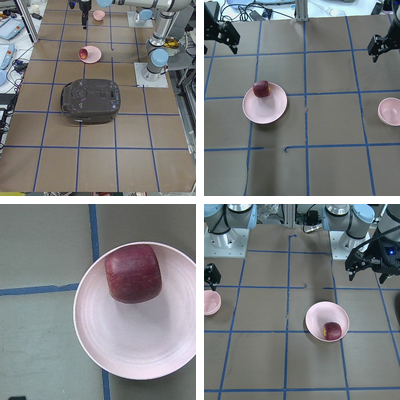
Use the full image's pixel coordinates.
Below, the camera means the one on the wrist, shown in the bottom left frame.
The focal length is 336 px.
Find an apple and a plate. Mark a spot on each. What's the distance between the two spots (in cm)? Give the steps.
Apple: at (133, 274), depth ≈ 40.3 cm
Plate: at (147, 347), depth ≈ 50.1 cm
Offset across the image ≈ 9.9 cm
Depth offset = 50.1 − 40.3 = 9.8 cm
Total distance = √(offset across the image² + depth offset²) = √(9.9² + 9.8²) = 13.9 cm
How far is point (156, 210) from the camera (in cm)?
46.6
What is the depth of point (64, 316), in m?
0.49
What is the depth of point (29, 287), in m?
0.48
